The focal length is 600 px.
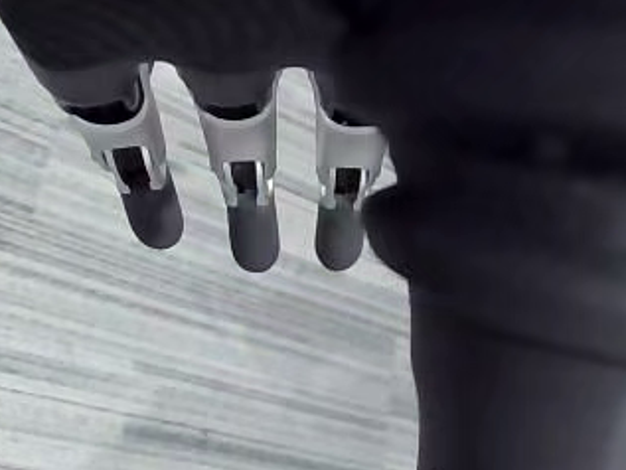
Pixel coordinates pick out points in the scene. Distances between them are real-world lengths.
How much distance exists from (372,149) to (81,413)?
577 millimetres

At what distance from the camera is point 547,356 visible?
0.059 m

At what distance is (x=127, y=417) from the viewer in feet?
2.060

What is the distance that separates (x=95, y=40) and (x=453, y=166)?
0.172 feet

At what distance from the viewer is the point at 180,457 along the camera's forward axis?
25.03 inches

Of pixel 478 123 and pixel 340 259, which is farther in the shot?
pixel 340 259

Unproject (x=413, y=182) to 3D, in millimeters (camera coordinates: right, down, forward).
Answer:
(11, -6, 66)

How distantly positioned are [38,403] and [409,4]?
638mm

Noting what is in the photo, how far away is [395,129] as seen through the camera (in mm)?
66

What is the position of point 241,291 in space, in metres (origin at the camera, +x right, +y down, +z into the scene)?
(-0.087, 0.070, 0.741)

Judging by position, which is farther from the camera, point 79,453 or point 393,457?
point 393,457

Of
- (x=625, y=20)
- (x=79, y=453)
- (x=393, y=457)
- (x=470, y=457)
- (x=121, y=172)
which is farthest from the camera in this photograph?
(x=393, y=457)

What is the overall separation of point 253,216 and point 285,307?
0.589 meters

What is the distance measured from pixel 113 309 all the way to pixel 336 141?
1.914 feet

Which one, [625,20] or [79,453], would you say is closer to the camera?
[625,20]

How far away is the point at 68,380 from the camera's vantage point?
616mm

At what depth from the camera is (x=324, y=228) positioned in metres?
0.163

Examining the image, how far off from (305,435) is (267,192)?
1.943 ft

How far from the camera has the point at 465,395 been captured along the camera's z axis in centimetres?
6.7

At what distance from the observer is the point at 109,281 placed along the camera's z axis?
674 millimetres

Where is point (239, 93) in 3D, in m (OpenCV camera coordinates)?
(-0.013, -0.025, 0.115)

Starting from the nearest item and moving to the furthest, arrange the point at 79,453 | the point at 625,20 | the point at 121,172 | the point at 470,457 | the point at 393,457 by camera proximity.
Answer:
1. the point at 625,20
2. the point at 470,457
3. the point at 121,172
4. the point at 79,453
5. the point at 393,457

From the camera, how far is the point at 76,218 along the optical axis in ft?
2.245
